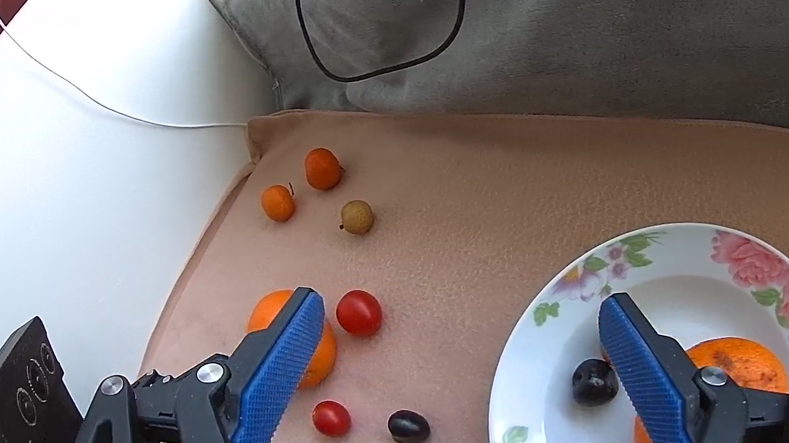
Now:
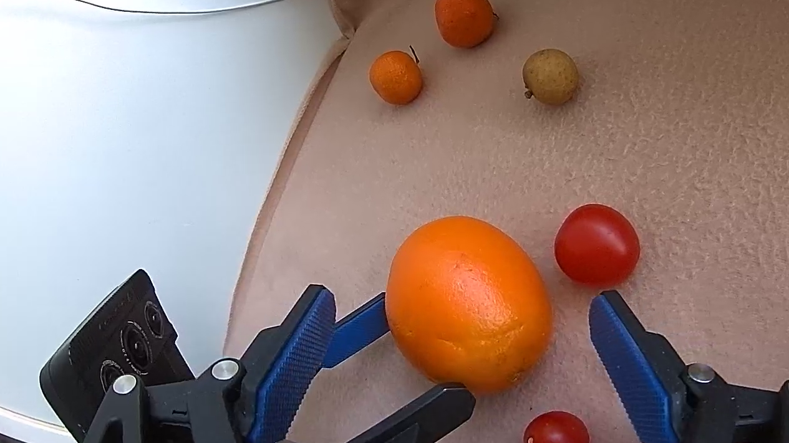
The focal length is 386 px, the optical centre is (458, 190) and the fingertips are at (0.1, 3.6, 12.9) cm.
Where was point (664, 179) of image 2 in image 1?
[404, 280]
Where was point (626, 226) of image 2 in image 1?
[374, 303]
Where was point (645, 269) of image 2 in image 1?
[387, 328]
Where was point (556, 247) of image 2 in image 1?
[336, 312]
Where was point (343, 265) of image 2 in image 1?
[229, 321]
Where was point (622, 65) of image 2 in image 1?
[398, 213]
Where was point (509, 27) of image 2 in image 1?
[348, 179]
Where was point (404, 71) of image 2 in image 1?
[282, 201]
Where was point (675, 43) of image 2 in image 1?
[431, 200]
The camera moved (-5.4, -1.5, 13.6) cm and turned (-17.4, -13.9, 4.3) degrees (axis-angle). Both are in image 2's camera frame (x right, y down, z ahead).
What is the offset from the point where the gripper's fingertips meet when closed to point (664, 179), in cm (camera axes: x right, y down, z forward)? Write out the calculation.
Same point in image 1: (404, 280)
Lens distortion: too large to triangulate
Depth by eye ≈ 14.2 cm
Right of the camera ≈ 8.5 cm
Down from the camera ≈ -0.5 cm
From the fingertips = (right, down, depth) − fingertips = (8.5, -0.5, 14.2) − (0.1, 3.6, 12.9) = (8.4, -4.1, 1.3) cm
Is that point where the fingertips would close? no
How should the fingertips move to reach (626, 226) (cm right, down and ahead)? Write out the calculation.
Same point in image 1: (374, 303)
Lens distortion: too large to triangulate
Depth by eye ≈ 13.0 cm
Right of the camera ≈ 6.1 cm
Down from the camera ≈ 1.3 cm
From the fingertips = (right, down, depth) − fingertips = (6.1, 1.3, 13.0) − (0.1, 3.6, 12.9) = (6.0, -2.3, 0.1) cm
Is that point where the fingertips would close? no
